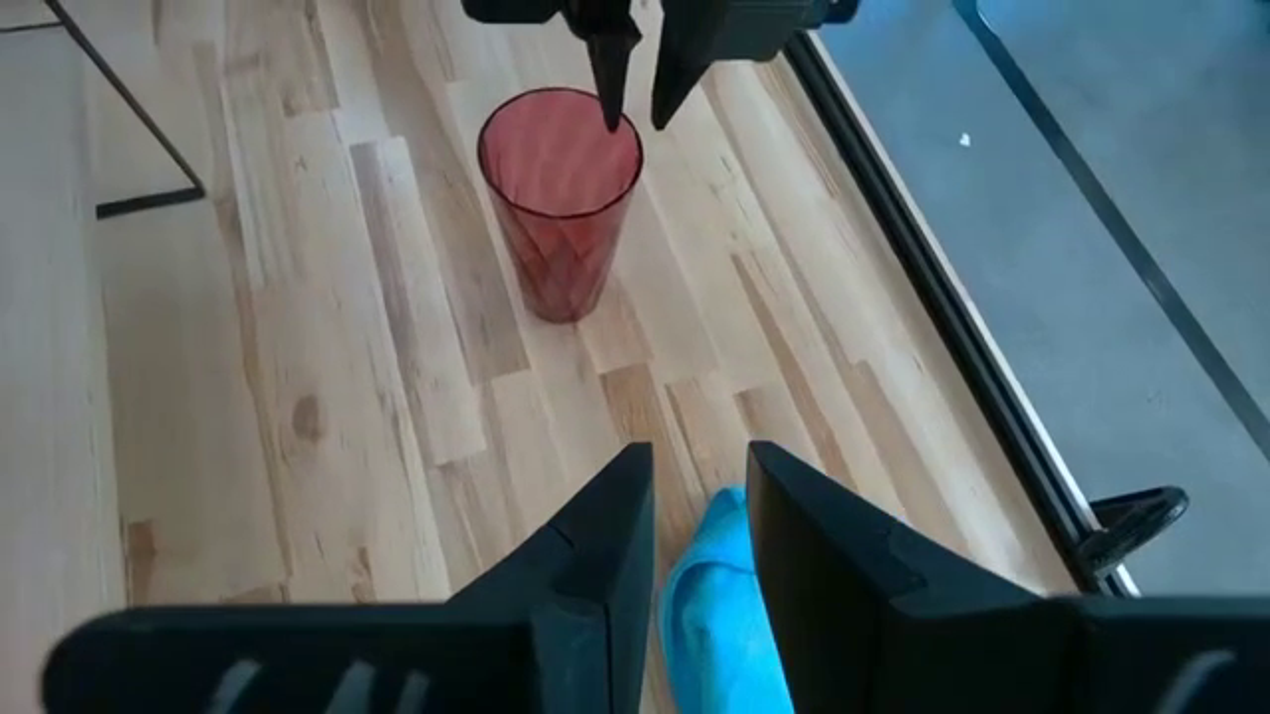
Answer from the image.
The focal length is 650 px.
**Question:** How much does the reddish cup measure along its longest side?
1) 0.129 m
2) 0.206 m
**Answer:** 1

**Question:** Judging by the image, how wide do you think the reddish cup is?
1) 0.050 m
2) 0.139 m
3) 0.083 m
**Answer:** 3

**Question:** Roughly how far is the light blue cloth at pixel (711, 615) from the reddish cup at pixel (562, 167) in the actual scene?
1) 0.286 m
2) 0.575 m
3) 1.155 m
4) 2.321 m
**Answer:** 1

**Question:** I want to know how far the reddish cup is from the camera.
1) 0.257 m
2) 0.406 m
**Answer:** 2

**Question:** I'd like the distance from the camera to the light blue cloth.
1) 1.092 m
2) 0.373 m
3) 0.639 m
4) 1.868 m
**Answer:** 2

